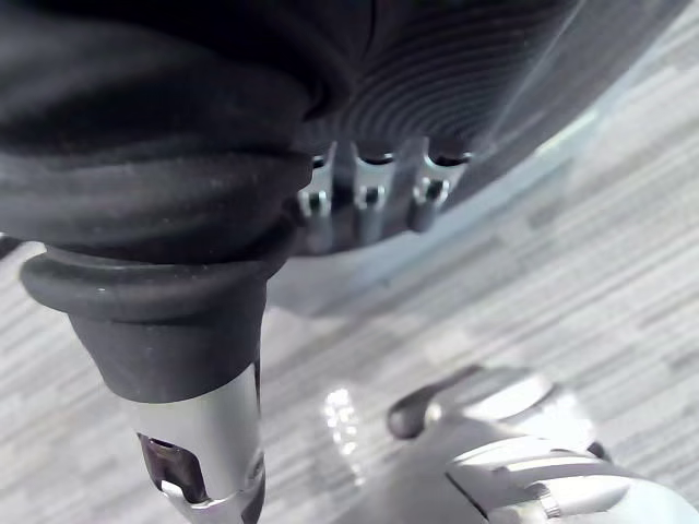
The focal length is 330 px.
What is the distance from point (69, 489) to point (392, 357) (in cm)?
72.5

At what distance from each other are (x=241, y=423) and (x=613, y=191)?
0.70 metres

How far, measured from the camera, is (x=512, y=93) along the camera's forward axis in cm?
7.7

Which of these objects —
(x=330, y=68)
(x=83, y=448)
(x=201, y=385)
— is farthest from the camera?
(x=83, y=448)

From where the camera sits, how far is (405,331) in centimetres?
58.5

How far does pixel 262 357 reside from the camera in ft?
2.09

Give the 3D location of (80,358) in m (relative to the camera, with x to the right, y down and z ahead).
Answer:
(-0.568, 0.183, 0.724)

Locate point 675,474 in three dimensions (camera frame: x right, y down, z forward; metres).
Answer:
(0.504, 0.301, 0.484)

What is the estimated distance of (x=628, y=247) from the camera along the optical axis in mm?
542

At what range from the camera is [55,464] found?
2.280 ft

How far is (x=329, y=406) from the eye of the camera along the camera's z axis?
0.59 metres

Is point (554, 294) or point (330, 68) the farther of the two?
point (554, 294)

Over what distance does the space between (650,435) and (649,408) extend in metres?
0.04

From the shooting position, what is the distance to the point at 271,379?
24.55 inches

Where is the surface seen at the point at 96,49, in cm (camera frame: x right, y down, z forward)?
(-2.7, -2.5, 3.6)

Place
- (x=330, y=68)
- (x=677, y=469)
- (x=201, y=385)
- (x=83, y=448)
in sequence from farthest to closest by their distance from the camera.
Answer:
(x=83, y=448)
(x=677, y=469)
(x=201, y=385)
(x=330, y=68)

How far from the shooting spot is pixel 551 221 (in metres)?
0.56

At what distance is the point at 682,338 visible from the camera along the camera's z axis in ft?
1.67

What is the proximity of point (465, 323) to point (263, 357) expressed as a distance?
0.38 m

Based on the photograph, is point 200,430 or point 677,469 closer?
point 200,430

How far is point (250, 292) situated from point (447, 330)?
0.55 m

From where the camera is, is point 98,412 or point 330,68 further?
point 98,412

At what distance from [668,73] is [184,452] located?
886 millimetres
